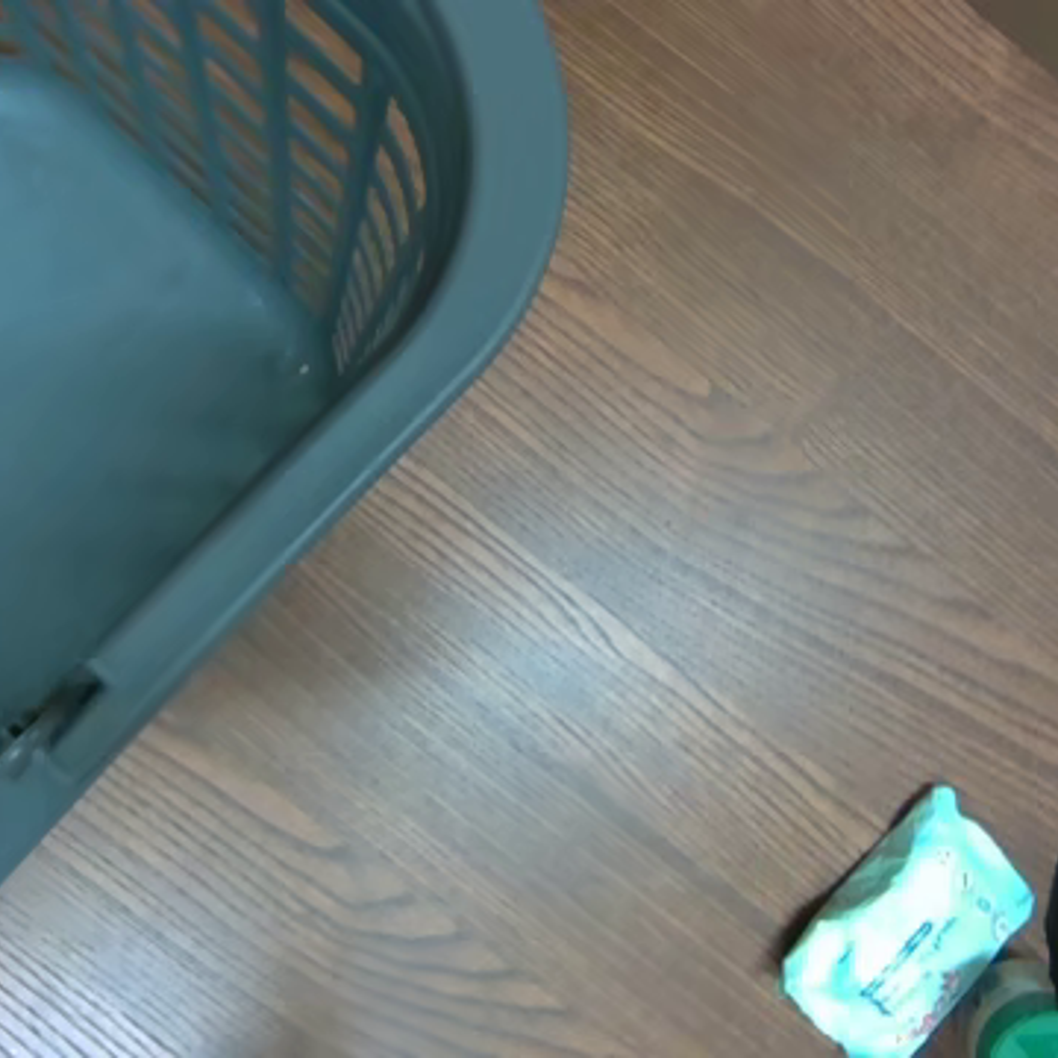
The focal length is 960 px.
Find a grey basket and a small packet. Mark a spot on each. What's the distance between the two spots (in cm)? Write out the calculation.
Grey basket: at (33, 277), depth ≈ 43.6 cm
Small packet: at (906, 936), depth ≈ 44.6 cm
Difference in the image plane ≈ 50.9 cm
Depth difference = 44.6 - 43.6 = 1.0 cm
Straight-line distance = √(difference in the image plane² + depth difference²) = √(50.9² + 1.0²) = 50.9 cm
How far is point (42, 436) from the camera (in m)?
0.432
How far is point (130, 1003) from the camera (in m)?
0.431
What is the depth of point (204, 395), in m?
0.441
